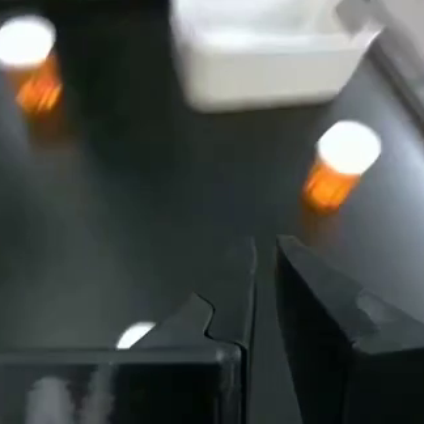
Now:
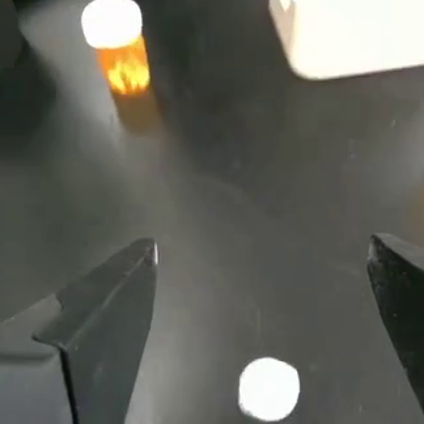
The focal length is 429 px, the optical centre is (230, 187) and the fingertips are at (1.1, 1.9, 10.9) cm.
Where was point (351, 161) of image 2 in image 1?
[239, 181]
